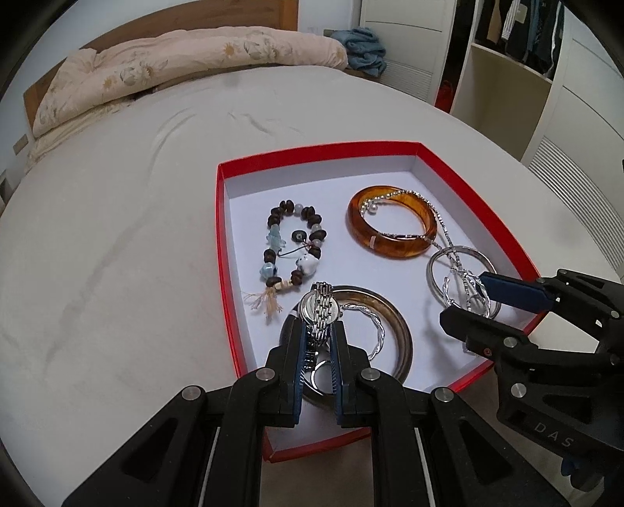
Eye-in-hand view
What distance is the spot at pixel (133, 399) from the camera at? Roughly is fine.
About 10 centimeters.
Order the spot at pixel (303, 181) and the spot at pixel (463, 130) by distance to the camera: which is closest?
The spot at pixel (303, 181) sits closer.
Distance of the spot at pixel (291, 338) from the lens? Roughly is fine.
I'd say 10 centimeters.
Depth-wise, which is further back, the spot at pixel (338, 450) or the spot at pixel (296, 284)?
The more distant is the spot at pixel (296, 284).
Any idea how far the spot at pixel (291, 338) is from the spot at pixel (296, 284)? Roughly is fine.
The distance is about 5 centimeters.
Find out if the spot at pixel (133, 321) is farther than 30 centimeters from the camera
no
